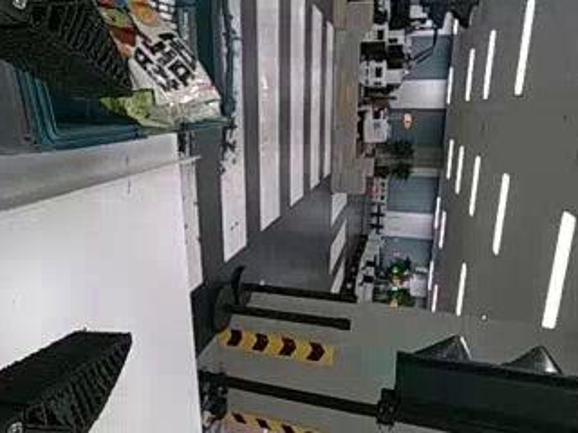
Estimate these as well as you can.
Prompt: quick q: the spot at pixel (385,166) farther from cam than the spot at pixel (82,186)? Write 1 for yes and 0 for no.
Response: 1

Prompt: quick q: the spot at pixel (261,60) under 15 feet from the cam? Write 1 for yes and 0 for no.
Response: 1

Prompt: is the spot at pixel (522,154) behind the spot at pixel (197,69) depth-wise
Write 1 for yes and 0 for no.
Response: 1

